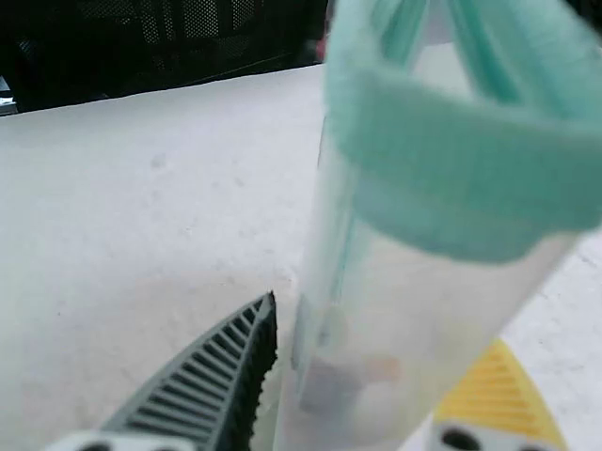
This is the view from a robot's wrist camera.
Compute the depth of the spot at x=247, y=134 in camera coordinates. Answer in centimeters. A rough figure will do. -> Approx. 40 centimeters
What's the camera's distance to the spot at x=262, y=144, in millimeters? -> Approx. 395 millimeters
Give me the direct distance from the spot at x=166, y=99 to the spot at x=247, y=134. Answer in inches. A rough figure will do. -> Approx. 4 inches
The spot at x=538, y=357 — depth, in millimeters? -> Approx. 256 millimeters
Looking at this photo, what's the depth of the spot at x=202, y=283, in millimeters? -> Approx. 286 millimeters
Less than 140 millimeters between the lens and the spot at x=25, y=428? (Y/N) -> N
